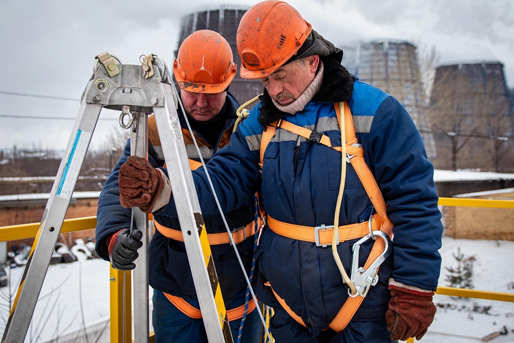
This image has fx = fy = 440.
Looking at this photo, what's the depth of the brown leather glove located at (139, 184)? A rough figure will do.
4 feet
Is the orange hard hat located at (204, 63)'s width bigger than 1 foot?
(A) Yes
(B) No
B
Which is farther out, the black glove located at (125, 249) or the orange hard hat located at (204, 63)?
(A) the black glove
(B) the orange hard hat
B
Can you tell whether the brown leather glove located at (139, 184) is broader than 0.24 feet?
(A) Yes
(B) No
A
